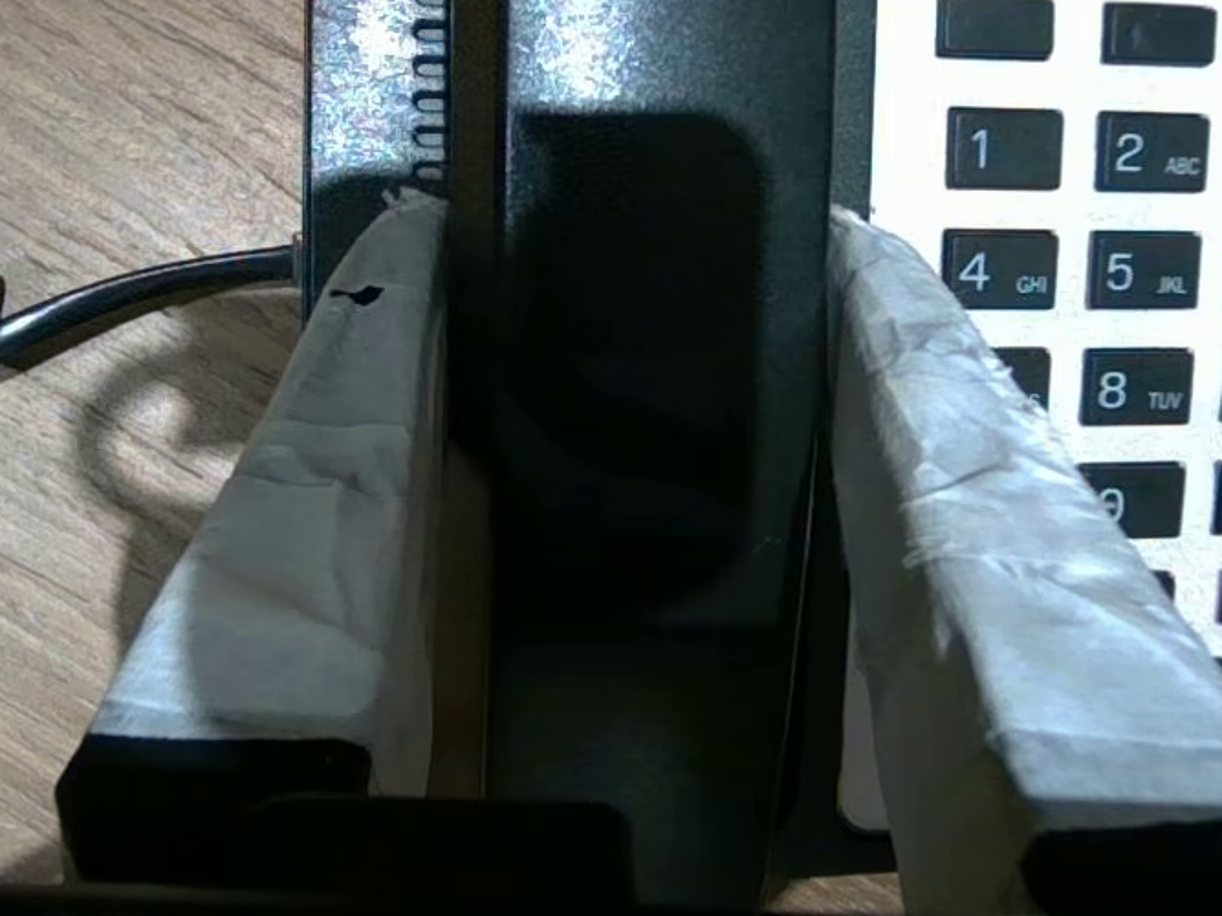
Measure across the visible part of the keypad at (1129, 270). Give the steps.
True size ≈ 1.5 cm
Opposite edges: (1089, 270), (1199, 270)
Size in the image = 1199 - 1089 = 110 px
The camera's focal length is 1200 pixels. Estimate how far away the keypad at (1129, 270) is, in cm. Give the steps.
Distance = focal length * true size / size in the image = 1200 * 1.5 / 110 = 16.4 cm
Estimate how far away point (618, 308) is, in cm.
9.8
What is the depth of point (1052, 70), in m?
0.15
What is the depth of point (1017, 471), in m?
0.07
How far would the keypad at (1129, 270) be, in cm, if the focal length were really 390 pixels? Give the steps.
Distance = focal length * true size / size in the image = 390 * 1.5 / 110 = 5.3 cm
